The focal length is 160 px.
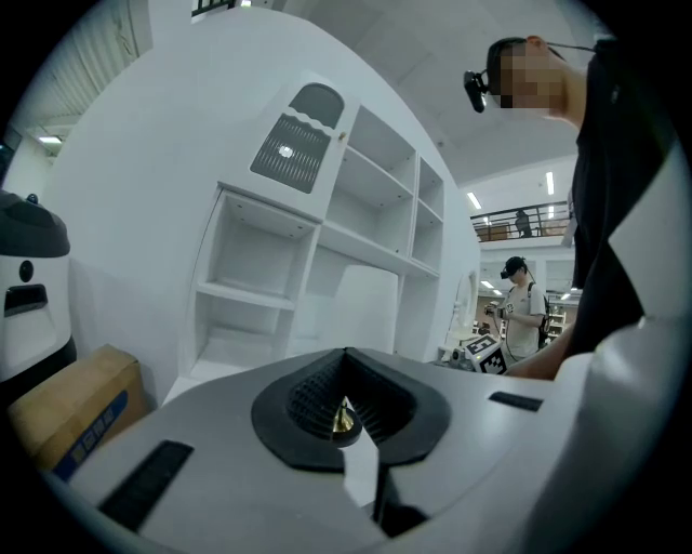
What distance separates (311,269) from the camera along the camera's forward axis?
2.322 feet

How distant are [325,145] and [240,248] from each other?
0.47 metres

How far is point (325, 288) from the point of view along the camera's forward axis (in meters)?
0.74

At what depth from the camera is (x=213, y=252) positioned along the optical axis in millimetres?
376

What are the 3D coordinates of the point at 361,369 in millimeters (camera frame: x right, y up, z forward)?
(9, -57, 90)

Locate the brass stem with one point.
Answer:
(344, 421)

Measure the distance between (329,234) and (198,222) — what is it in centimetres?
41.3

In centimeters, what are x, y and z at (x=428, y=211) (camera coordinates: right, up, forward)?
(44.2, 34.0, 78.5)

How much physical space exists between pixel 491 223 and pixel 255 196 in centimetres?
526.4

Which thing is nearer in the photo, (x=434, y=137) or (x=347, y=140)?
(x=347, y=140)

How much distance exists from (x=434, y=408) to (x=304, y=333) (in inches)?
28.25

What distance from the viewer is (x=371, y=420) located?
0.257ft

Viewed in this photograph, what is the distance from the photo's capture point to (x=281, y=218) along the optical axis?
1.434 feet

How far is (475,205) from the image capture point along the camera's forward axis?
3598 mm

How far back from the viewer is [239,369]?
16.28 inches

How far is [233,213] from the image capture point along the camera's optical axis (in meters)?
0.44

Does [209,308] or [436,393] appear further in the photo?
[209,308]
